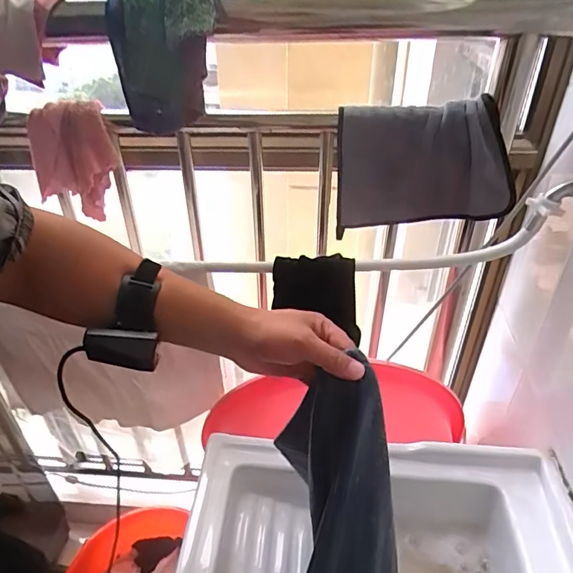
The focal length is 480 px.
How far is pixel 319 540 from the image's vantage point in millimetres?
533

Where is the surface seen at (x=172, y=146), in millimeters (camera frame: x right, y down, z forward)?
(-191, -235, 808)

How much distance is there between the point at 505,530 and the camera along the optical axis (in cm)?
65.0

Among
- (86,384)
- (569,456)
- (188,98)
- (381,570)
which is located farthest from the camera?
(569,456)

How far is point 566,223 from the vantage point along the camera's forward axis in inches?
32.38

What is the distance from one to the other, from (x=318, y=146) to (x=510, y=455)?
55.1 centimetres

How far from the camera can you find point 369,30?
65.0 centimetres

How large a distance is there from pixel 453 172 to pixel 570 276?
0.33 meters

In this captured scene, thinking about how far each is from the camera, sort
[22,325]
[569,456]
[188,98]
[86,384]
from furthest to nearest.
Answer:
[569,456], [86,384], [22,325], [188,98]

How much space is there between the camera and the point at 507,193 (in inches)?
32.02

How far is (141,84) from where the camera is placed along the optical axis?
71.3 centimetres

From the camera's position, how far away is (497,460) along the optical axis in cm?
70.9

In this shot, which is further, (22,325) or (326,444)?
(22,325)

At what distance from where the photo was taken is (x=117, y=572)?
106.2 centimetres

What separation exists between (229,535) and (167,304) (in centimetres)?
43.8

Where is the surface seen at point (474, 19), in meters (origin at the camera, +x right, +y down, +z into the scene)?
(0.231, -0.328, 0.606)

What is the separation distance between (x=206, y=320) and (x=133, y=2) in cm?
48.2

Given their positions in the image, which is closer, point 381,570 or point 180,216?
point 381,570

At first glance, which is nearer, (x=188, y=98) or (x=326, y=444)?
(x=326, y=444)

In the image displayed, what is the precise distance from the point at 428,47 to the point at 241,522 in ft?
2.44

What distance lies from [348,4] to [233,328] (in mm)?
430

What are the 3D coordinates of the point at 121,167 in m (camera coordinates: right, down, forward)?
(-0.283, -0.203, 0.820)

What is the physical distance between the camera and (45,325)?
0.80m
